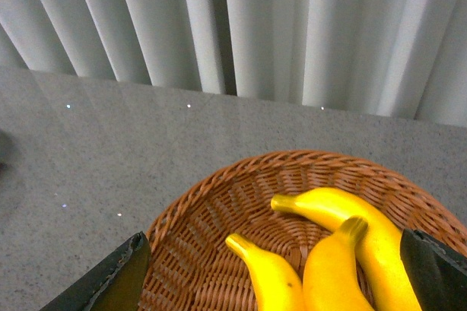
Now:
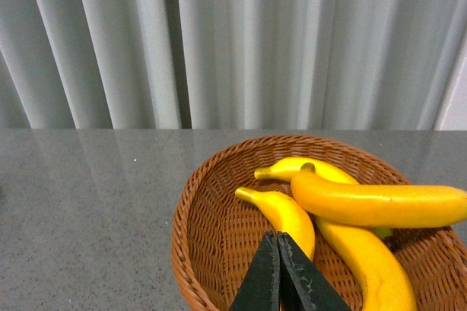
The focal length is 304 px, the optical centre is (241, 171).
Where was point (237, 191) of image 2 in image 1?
[227, 241]
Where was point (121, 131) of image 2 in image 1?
[157, 89]
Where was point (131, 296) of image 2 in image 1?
out of view
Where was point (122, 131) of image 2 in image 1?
[158, 89]
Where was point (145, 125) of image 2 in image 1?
[189, 82]
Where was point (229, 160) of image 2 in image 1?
[235, 182]
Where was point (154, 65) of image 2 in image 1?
[192, 11]
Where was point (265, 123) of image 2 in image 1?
[331, 101]
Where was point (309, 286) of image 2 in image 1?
on the gripper
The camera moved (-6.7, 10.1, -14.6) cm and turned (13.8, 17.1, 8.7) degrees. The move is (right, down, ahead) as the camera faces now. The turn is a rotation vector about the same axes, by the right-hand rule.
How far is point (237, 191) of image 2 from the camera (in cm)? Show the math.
Same point in image 1: (227, 241)
Lens distortion: small
Corrected for the turn = (227, 241) rotated by (-13.8, -17.1, -8.7) degrees = (145, 341)
Shift in y = 341 - 191 = 150 px
Pixels from centre = 341 - 171 = 170 px
Depth = (focal length * move down - pixels from centre * move ahead) / shift = (304 * 10.1 - 170 * (-14.6)) / 150 = (3070.4 - (-2482)) / 150 = 5552.4 / 150 = 37.0 cm
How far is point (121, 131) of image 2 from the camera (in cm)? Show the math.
Same point in image 1: (157, 89)
Lens distortion: small
Corrected for the turn = (157, 89) rotated by (-13.8, -17.1, -8.7) degrees = (44, 181)
Shift in x = 44 - 121 = -77 px
Pixels from centre = 44 - 241 = -197 px
Depth = (focal length * move right - pixels from centre * move ahead) / shift = (304 * (-6.7) - (-197) * (-14.6)) / (-77) = (-2036.8 - 2876.2) / (-77) = -4913 / (-77) = 63.8 cm
